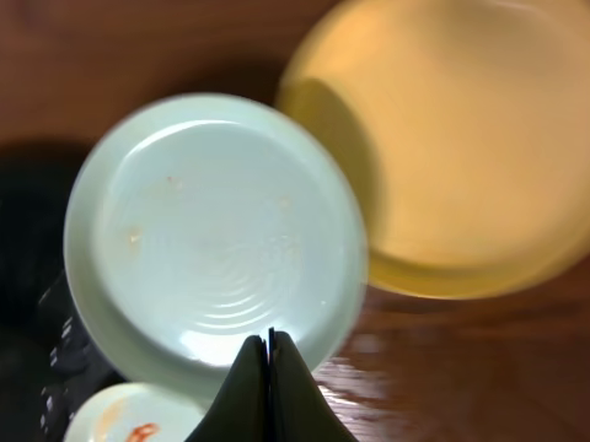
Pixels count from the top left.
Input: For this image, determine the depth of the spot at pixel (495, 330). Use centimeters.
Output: 26.0 centimeters
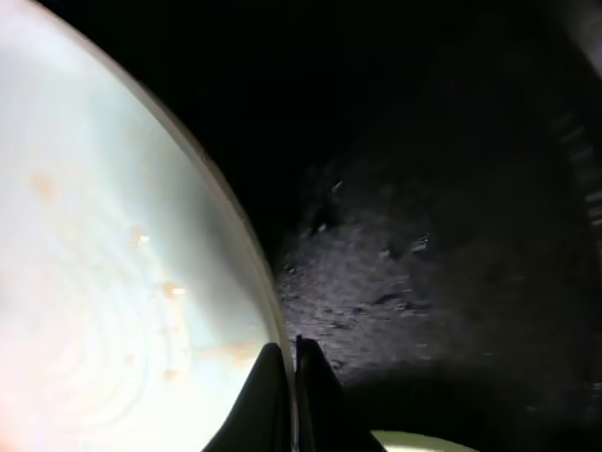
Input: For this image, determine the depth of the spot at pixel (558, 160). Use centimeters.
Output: 13.6 centimeters
